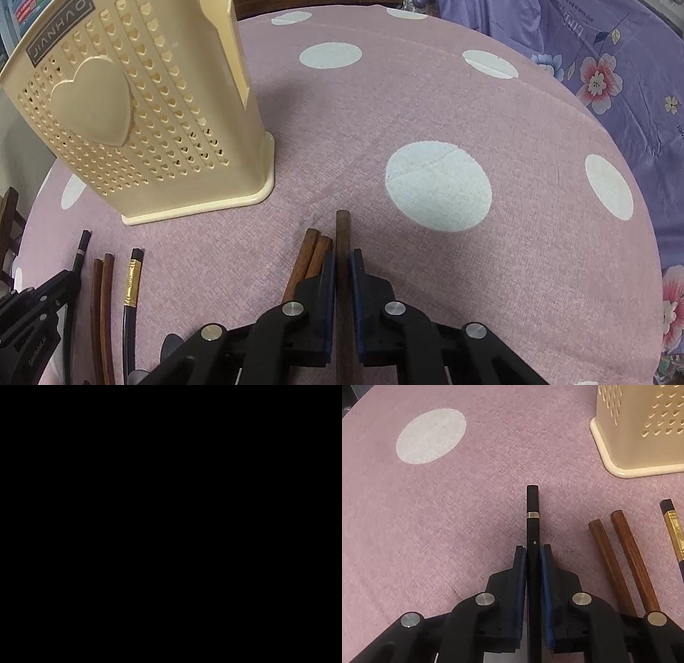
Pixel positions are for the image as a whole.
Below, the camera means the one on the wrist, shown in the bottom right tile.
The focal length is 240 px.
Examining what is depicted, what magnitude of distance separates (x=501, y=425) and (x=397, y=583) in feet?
0.465

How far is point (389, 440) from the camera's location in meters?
0.201

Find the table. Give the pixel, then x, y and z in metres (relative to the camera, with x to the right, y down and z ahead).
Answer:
(453, 478), at (-0.042, -0.031, 0.166)

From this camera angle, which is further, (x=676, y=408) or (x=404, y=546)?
(x=404, y=546)

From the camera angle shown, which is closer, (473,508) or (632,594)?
(632,594)

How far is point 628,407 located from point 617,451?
3.6 centimetres

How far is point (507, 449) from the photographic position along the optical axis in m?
0.173

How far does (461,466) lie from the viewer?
17.0 cm

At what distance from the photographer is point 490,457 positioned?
17.1 centimetres

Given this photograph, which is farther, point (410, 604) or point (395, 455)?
point (395, 455)

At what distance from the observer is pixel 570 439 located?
16.9 centimetres

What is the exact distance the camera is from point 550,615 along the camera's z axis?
7.4 cm

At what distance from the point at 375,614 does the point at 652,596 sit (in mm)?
161

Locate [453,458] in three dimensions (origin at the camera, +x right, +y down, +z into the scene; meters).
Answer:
(-0.046, -0.049, 0.176)

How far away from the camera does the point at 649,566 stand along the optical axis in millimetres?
119

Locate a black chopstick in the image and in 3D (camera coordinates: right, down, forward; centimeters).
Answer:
(533, 510), at (1.1, -0.7, 13.8)

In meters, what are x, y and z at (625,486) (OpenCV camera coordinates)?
(0.073, -0.023, 0.144)

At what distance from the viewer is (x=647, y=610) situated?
108 millimetres

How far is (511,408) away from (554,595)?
17.0cm
